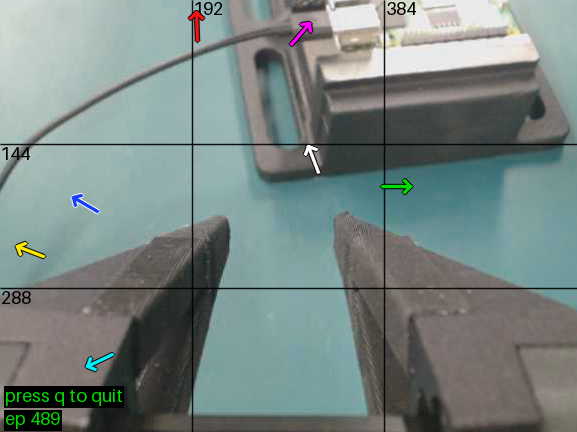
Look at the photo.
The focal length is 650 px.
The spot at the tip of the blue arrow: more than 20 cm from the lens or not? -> Yes.
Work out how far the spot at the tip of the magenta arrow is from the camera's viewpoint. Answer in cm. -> 28.1 cm.
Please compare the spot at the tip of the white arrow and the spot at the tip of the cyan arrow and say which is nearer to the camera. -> The spot at the tip of the cyan arrow.
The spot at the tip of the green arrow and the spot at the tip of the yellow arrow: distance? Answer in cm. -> 18.0 cm.
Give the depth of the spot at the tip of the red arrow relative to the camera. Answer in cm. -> 38.0 cm.
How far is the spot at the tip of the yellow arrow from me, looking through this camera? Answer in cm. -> 29.1 cm.
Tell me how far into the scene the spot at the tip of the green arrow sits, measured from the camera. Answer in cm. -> 29.9 cm.
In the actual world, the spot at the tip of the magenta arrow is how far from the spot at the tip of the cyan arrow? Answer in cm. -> 23.4 cm.
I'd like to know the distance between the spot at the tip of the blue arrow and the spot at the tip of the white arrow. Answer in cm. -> 11.4 cm.
